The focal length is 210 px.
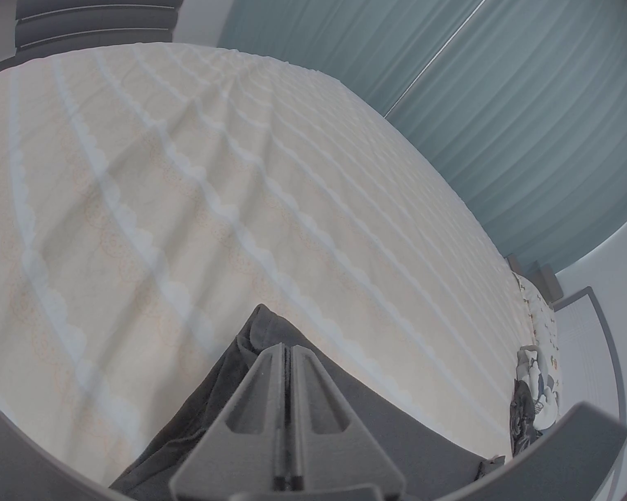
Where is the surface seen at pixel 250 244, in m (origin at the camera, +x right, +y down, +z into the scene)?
(-0.054, -0.005, 0.178)

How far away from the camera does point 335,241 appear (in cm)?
24.3

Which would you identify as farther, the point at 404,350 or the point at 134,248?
the point at 404,350

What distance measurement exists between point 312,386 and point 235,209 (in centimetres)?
16.1

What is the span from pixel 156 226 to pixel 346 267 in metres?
0.19

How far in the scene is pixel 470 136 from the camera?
100.0 centimetres

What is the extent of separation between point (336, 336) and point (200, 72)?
1.601 ft

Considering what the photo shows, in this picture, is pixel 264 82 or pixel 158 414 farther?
pixel 264 82

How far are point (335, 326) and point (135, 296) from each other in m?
0.16

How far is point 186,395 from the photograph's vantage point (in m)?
0.10

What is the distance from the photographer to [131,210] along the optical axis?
128 mm

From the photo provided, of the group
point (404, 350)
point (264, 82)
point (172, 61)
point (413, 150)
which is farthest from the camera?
point (413, 150)

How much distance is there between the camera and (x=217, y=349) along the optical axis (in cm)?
12.4

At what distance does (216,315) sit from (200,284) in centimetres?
2.5

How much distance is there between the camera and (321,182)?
0.944ft

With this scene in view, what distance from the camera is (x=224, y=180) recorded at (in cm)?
19.4

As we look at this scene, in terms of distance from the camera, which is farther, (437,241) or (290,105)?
(437,241)

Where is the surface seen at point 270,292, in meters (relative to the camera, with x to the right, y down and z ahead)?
(-0.034, 0.034, 0.168)

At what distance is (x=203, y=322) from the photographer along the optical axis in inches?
4.99

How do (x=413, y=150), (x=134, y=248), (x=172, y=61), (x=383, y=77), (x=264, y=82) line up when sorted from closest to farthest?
(x=134, y=248) → (x=172, y=61) → (x=264, y=82) → (x=413, y=150) → (x=383, y=77)

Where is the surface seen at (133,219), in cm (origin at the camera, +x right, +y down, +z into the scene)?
(-13.5, -2.3, 12.6)

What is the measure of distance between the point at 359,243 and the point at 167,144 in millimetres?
248

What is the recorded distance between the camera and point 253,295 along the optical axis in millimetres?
158
